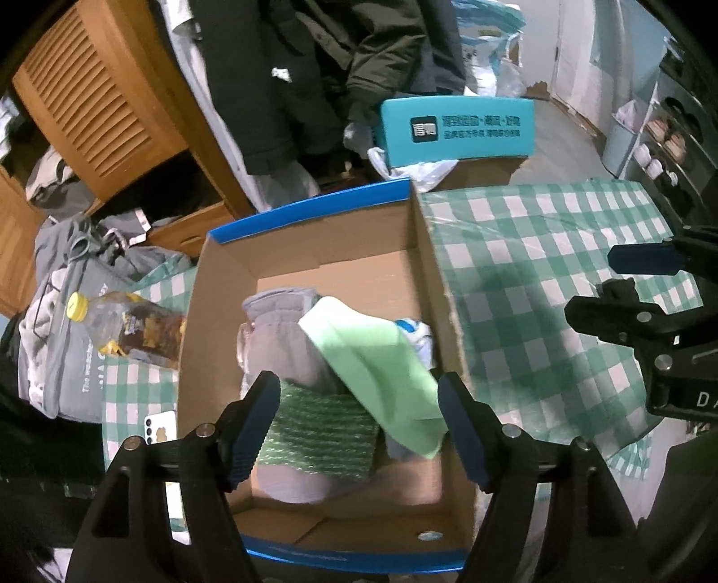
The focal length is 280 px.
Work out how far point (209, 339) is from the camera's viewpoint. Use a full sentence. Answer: From where the picture was taken, point (209, 339) is about 24.5cm away.
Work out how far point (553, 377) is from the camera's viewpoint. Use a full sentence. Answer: From where the picture was taken, point (553, 377) is about 24.1cm away.
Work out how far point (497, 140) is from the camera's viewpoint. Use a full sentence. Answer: From where the picture was taken, point (497, 140) is about 43.3cm away.
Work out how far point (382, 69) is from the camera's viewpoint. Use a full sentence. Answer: From where the picture was taken, point (382, 69) is about 33.3cm away.
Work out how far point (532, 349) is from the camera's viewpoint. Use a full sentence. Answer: From where the picture was taken, point (532, 349) is about 25.9cm away.
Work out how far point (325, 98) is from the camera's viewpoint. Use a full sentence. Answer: From where the picture was taken, point (325, 98) is about 41.4cm away.
